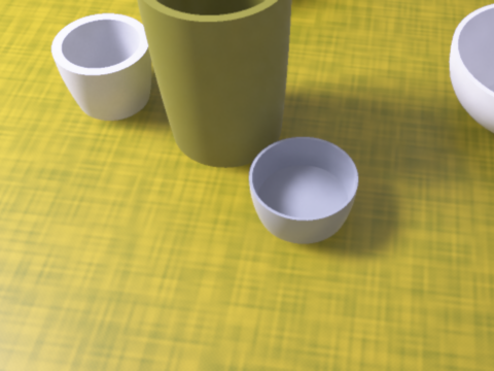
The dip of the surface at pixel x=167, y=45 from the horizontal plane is 88 deg.
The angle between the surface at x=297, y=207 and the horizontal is 0 deg.
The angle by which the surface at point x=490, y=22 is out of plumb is 6 deg.
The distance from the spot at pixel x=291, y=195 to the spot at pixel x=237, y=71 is 7.3 cm.
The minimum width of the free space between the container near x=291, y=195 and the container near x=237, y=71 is 1.2 cm.
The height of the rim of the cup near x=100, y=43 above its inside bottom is 3.5 cm.
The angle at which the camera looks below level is 50 deg.
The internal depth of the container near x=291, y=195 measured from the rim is 1.8 cm.
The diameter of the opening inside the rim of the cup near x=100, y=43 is 4.2 cm.
